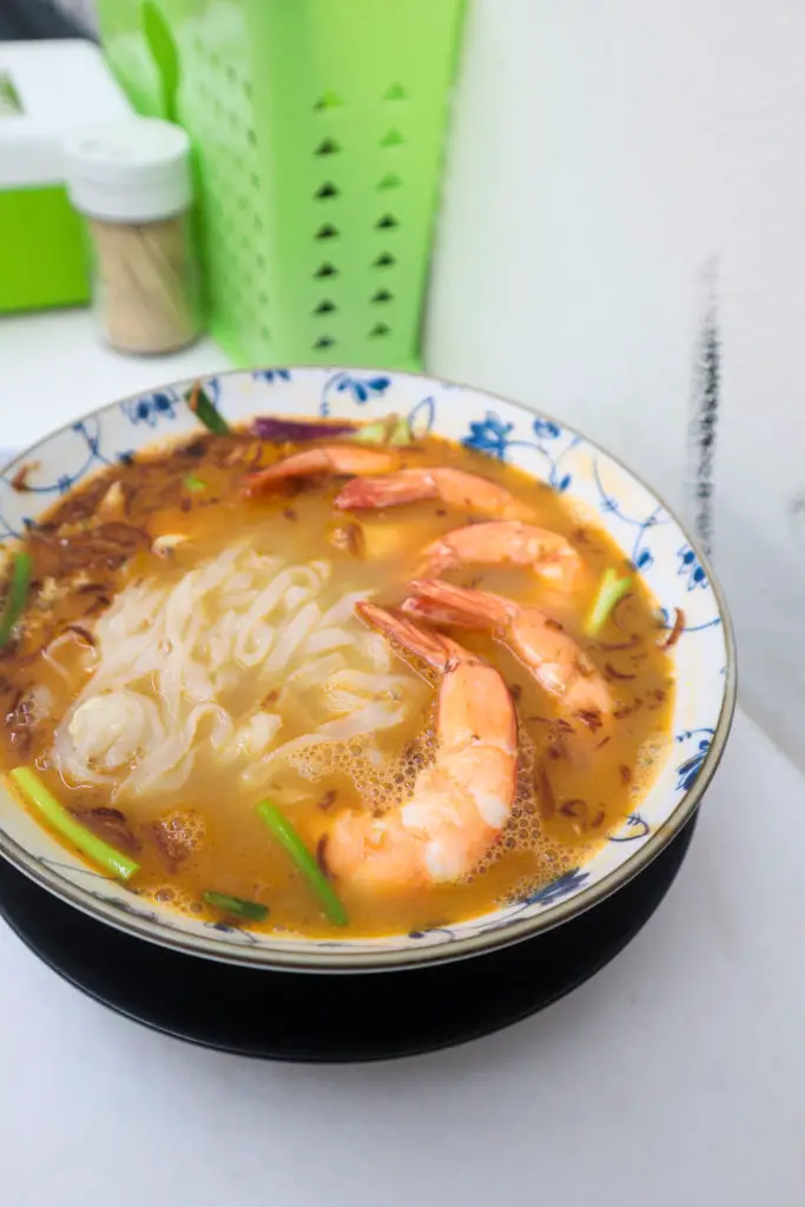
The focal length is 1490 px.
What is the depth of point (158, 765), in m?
0.388
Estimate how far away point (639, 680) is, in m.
0.415
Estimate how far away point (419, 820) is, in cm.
36.6
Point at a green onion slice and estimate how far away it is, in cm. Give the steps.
Pixel: (71, 825)
Edges: (11, 771), (131, 877)
Size in pixels = √((131 - 11)² + (877 - 771)²) = 160 px
Actual size ≈ 3.9 cm
Depth = focal length × actual size / size in pixels = 1490 × 3.9 / 160 = 36.3 cm
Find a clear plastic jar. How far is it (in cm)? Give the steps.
Pixel: (138, 231)
Edges: (123, 121), (157, 351)
Size in pixels = √((157 - 123)² + (351 - 121)²) = 232 px
Actual size ≈ 9.0 cm
Depth = focal length × actual size / size in pixels = 1490 × 9.0 / 232 = 57.8 cm
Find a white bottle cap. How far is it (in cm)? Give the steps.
Pixel: (130, 170)
Edges: (65, 170), (190, 171)
Size in pixels = √((190 - 65)² + (171 - 170)²) = 125 px
Actual size ≈ 4.7 cm
Depth = focal length × actual size / size in pixels = 1490 × 4.7 / 125 = 56.0 cm
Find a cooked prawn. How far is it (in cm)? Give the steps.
Pixel: (441, 787)
Edges: (404, 889), (474, 654)
Size in pixels = √((474 - 404)² + (889 - 654)²) = 245 px
Actual size ≈ 6.1 cm
Depth = focal length × actual size / size in pixels = 1490 × 6.1 / 245 = 37.1 cm
